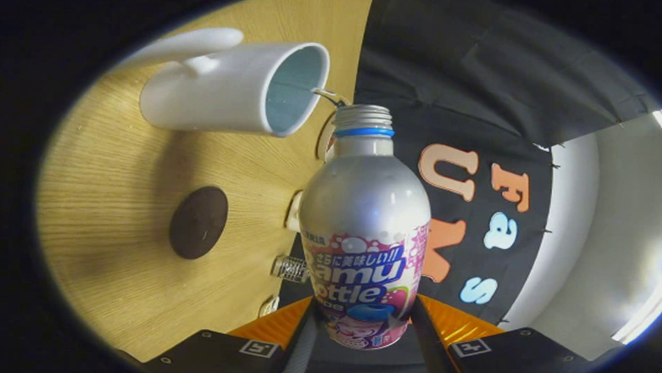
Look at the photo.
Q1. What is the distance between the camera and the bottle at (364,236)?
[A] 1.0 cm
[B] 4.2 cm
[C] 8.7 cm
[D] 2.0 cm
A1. [C] 8.7 cm

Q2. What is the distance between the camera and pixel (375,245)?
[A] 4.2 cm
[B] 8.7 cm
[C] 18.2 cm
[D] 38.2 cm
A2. [B] 8.7 cm

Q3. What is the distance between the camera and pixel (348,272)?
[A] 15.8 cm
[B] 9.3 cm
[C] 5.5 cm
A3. [B] 9.3 cm

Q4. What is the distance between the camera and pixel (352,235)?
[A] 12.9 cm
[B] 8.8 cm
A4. [B] 8.8 cm

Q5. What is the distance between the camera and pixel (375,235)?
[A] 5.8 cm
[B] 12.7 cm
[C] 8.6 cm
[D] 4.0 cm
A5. [C] 8.6 cm

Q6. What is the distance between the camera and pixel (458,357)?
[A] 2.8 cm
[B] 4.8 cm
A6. [B] 4.8 cm

